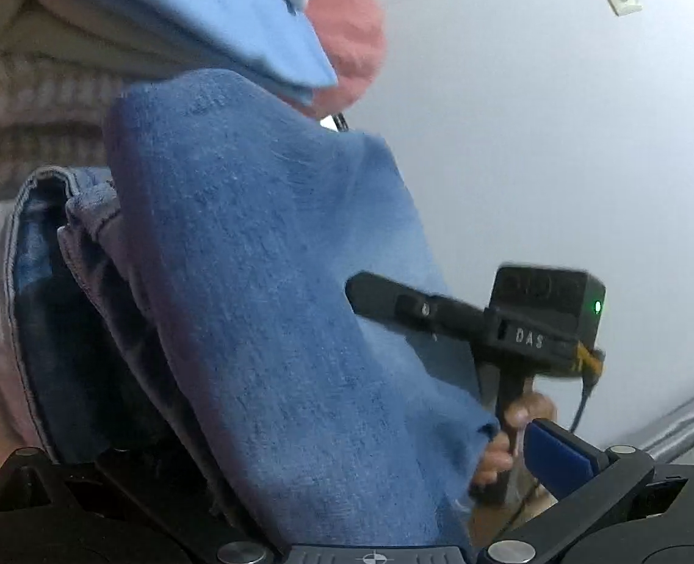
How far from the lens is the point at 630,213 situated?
38.30 inches

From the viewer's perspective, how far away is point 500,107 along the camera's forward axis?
0.976 metres

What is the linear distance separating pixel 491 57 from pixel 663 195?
0.551m

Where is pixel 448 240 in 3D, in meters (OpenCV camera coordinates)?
(0.248, -0.104, 1.097)

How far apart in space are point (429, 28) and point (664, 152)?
0.654 m

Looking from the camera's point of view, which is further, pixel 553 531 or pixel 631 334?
pixel 631 334

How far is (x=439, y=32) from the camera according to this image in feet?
3.100

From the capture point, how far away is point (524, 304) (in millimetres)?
312

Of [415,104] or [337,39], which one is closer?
[337,39]

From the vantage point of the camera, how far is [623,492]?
68mm

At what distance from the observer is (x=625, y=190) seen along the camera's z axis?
96.1 centimetres

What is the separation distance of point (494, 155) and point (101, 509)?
1075mm

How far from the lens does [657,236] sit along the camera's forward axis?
0.969 metres

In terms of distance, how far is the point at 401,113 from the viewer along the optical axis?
3.357ft

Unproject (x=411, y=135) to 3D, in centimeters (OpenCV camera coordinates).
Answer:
(14.9, -34.7, 103.5)

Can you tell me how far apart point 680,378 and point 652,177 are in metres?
0.581

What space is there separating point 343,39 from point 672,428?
1.176 metres

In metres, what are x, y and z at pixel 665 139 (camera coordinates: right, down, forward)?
(0.783, -0.373, 0.897)

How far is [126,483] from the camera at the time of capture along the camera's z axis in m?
0.075

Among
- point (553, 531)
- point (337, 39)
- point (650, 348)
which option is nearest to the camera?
point (553, 531)

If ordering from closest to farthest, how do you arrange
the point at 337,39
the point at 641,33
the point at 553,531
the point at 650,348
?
the point at 553,531
the point at 337,39
the point at 641,33
the point at 650,348

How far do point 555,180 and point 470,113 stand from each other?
258mm

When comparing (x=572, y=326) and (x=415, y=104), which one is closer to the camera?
(x=572, y=326)
